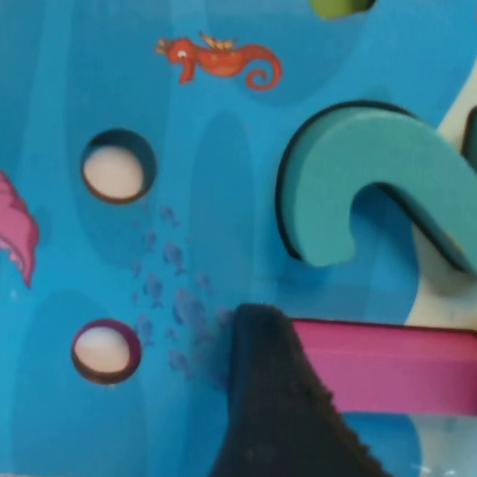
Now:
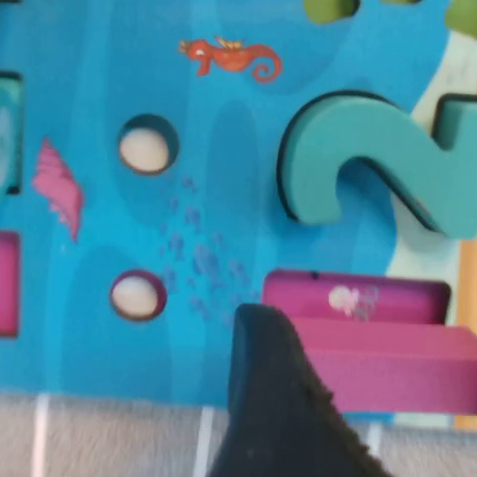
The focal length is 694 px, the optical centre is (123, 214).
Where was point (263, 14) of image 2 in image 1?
[259, 7]
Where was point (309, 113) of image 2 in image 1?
[316, 128]
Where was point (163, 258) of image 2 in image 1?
[138, 305]
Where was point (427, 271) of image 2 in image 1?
[453, 319]
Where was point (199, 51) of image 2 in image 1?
[181, 52]
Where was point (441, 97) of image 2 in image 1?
[473, 109]
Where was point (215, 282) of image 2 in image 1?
[201, 334]
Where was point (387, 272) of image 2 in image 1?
[408, 321]
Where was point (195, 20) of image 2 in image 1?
[176, 13]
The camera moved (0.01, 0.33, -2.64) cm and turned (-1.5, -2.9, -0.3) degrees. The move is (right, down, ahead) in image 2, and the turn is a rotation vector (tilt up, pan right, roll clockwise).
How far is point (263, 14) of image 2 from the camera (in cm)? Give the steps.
Same point in image 1: (259, 7)
Lens distortion: small
Without the rotation = (259, 7) rotated by (1.5, 2.9, 0.3) degrees = (298, -15)
Disparity in x = 298 − 263 = 35 px
Pixels from centre = 298 − 123 = 175 px
Depth = (focal length × move right − pixels from centre × move ahead) ÷ disparity = (694 × 0.01 − 175 × (-2.64)) ÷ 35 = (6.94 − (-462)) ÷ 35 = 468.94 ÷ 35 = 13.4 cm
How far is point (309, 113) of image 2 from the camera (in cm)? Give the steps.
Same point in image 1: (316, 128)
Lens distortion: small
Without the rotation = (316, 128) rotated by (1.5, 2.9, 0.3) degrees = (356, 109)
Disparity in x = 356 − 309 = 47 px
Pixels from centre = 356 − 123 = 233 px
Depth = (focal length × move right − pixels from centre × move ahead) ÷ disparity = (694 × 0.01 − 233 × (-2.64)) ÷ 47 = (6.94 − (-615.12)) ÷ 47 = 622.06 ÷ 47 = 13.2 cm
